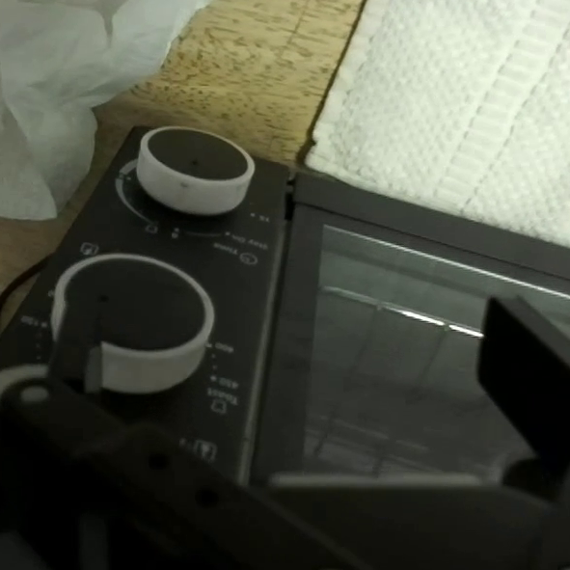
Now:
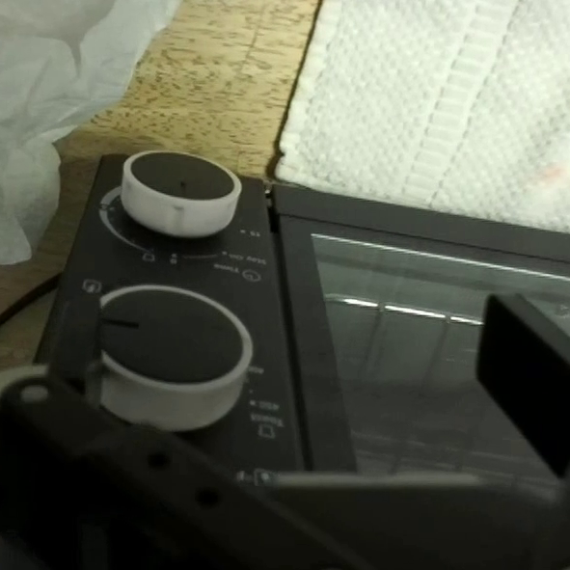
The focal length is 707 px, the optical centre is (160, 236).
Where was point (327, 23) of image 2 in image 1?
[372, 16]
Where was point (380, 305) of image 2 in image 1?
[379, 303]
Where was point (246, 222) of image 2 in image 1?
[259, 206]
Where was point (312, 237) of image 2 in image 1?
[324, 229]
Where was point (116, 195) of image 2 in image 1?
[133, 166]
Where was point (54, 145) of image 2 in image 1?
[93, 110]
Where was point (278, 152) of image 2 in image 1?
[310, 141]
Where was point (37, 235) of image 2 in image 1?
[64, 196]
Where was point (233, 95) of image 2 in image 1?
[272, 79]
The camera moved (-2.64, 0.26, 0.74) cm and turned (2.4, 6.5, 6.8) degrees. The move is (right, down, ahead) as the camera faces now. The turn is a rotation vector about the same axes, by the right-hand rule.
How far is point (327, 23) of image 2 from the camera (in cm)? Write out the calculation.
In image 1: (372, 16)
Lens distortion: small
Corrected for the turn = (372, 16) rotated by (-2.4, -6.5, -6.8) degrees = (261, 35)
Disparity in x = 261 − 327 = -66 px
Pixels from centre = 261 − 160 = 101 px
Depth = (focal length × move right − pixels from centre × move ahead) ÷ disparity = (707 × (-2.64) − 101 × 0.74) ÷ (-66) = (-1866.48 − 74.74) ÷ (-66) = -1941.22 ÷ (-66) = 29.4 cm
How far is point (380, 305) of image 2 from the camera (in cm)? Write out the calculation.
In image 1: (379, 303)
Lens distortion: small
Corrected for the turn = (379, 303) rotated by (-2.4, -6.5, -6.8) degrees = (302, 309)
Disparity in x = 302 − 380 = -78 px
Pixels from centre = 302 − 160 = 142 px
Depth = (focal length × move right − pixels from centre × move ahead) ÷ disparity = (707 × (-2.64) − 142 × 0.74) ÷ (-78) = (-1866.48 − 105.08) ÷ (-78) = -1971.56 ÷ (-78) = 25.3 cm
